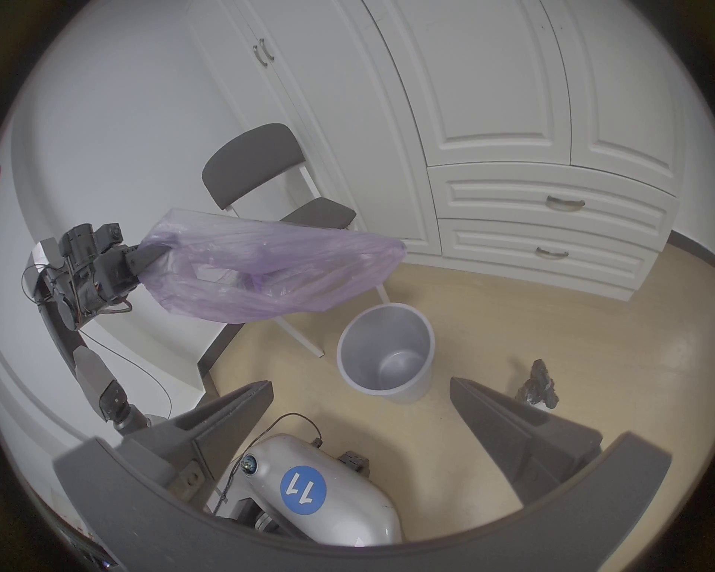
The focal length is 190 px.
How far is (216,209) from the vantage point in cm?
87.3

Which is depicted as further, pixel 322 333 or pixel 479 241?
pixel 322 333

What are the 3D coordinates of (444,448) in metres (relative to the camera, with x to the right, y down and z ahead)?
(0.228, 0.423, 0.388)

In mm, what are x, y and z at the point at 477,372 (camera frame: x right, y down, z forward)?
(355, 255, 487)

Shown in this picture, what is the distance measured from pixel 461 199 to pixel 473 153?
0.484 feet

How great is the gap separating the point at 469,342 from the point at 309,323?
2.240 ft

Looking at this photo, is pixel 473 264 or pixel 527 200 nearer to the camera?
pixel 527 200

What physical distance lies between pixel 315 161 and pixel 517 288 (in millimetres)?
935

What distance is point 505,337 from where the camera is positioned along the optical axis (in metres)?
0.513

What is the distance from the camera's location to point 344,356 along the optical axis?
45.9 cm

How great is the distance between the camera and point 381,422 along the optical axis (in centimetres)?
49.9

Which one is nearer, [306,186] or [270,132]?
[270,132]

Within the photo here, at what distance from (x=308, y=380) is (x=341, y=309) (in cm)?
34.5

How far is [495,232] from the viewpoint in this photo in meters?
0.534

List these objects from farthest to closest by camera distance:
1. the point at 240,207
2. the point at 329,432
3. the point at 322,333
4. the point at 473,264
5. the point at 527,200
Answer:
the point at 240,207, the point at 322,333, the point at 473,264, the point at 329,432, the point at 527,200

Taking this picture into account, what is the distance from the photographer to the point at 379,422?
50.3 cm

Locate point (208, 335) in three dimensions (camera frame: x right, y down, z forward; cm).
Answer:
(-88.6, 29.0, 95.2)

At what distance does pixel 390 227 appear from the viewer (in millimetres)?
789

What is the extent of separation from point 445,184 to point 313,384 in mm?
822

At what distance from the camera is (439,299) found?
0.715 metres

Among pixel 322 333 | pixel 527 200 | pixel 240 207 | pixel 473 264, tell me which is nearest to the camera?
pixel 527 200

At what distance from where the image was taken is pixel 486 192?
0.458 m

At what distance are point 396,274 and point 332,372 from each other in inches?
20.44
